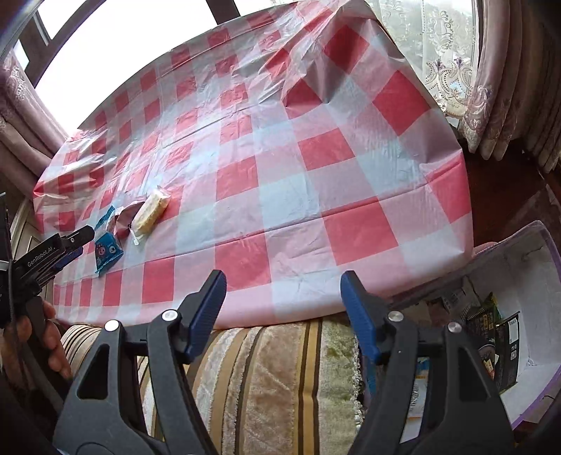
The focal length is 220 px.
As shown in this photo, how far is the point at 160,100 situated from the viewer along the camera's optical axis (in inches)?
16.52

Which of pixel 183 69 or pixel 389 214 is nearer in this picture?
pixel 389 214

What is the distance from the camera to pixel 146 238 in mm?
254

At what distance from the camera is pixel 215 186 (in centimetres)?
26.2

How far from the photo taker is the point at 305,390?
10.4cm

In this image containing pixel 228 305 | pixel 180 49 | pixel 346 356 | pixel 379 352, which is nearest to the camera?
pixel 379 352

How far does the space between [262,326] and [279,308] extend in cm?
2.1

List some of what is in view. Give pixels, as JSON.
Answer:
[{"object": "white-lined bin", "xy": [536, 280]}]

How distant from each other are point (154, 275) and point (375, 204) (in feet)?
0.836

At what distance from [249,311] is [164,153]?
0.344 m

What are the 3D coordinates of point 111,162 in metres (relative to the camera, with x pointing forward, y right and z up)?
(0.438, -0.473, 0.151)

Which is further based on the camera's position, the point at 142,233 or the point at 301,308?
the point at 142,233

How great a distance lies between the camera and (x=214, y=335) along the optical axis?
15.0cm

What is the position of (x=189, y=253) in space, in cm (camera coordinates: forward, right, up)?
(21.9, -10.4, -3.9)

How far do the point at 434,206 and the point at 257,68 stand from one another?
39.3 cm

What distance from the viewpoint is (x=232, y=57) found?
14.98 inches

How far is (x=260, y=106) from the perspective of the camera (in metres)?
0.328

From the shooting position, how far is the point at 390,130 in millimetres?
206
